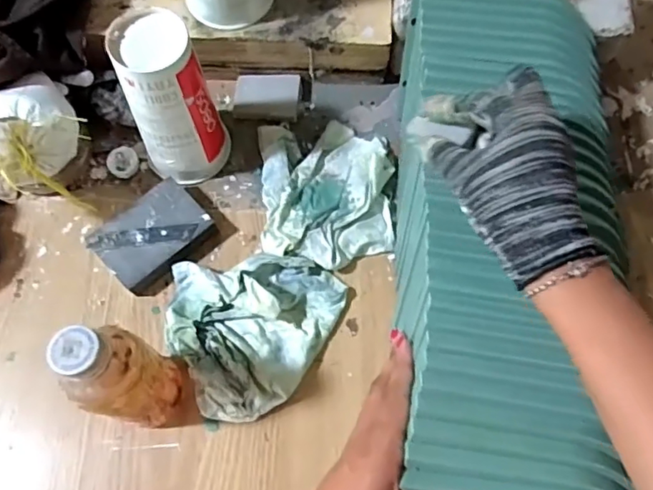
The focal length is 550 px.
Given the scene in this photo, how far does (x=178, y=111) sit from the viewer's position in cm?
45.8

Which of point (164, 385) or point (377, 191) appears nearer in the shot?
point (164, 385)

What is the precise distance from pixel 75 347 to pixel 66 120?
0.242 metres

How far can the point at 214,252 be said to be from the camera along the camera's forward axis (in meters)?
0.528

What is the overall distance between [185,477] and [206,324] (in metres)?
0.123

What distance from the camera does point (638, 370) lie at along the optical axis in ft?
0.964

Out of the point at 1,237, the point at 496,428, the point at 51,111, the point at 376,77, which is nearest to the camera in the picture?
the point at 496,428

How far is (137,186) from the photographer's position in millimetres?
560

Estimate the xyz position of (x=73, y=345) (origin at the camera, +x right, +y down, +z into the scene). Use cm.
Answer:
(-14.7, 5.8, 32.5)

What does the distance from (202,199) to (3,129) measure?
18.1 cm

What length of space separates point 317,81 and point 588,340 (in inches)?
15.94

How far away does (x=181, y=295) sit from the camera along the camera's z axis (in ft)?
1.639

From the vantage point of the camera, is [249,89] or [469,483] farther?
[249,89]

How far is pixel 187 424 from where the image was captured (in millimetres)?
475

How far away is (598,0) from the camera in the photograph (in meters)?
0.518

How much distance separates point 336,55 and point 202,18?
5.37 inches

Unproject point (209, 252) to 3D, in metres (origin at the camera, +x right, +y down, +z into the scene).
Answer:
(-0.112, 0.007, 0.527)

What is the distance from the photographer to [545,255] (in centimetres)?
31.2

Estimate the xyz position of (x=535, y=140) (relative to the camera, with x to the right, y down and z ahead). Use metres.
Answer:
(0.123, -0.061, 0.320)

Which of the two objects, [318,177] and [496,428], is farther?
[318,177]

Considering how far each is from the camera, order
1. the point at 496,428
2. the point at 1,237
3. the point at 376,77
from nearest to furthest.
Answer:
the point at 496,428, the point at 1,237, the point at 376,77

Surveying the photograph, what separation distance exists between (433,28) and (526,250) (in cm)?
24.4

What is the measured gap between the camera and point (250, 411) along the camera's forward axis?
1.509ft
